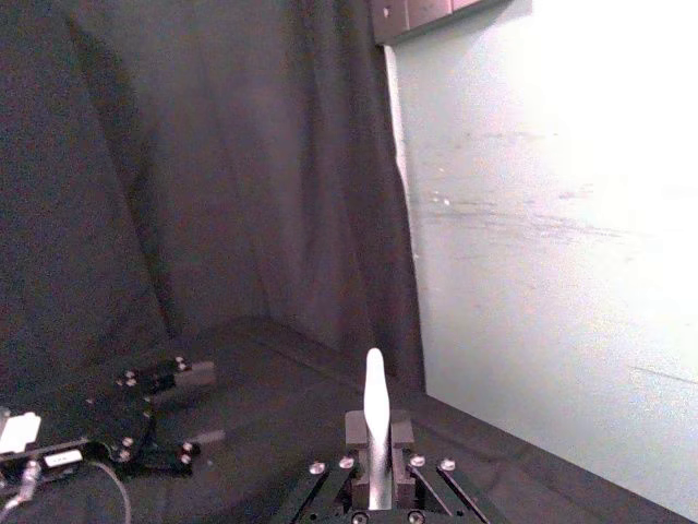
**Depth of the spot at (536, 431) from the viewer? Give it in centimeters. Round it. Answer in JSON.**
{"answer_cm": 78}

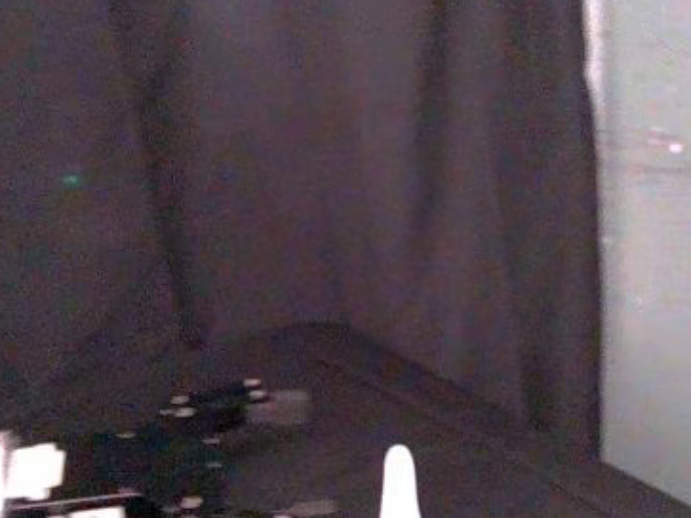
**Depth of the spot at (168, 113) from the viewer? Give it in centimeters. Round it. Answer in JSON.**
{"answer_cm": 74}

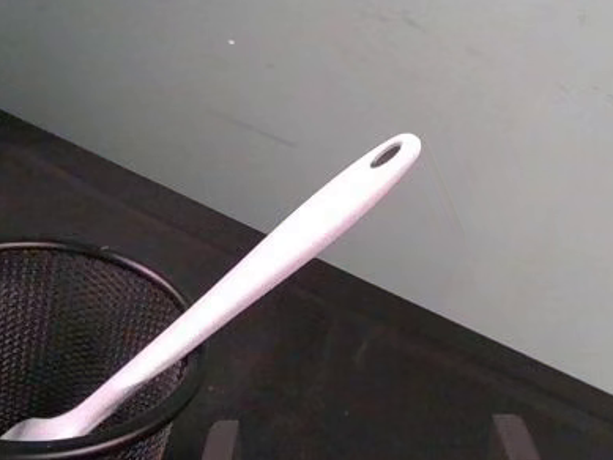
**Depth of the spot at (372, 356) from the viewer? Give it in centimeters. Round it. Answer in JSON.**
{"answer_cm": 37}

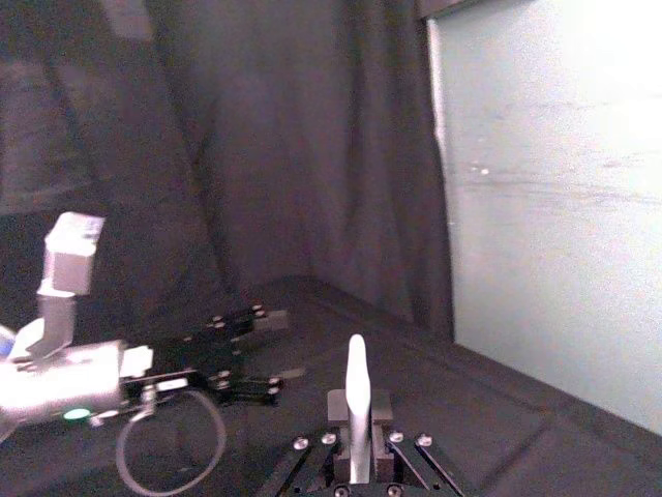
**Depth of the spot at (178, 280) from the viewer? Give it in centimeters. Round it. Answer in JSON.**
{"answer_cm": 76}

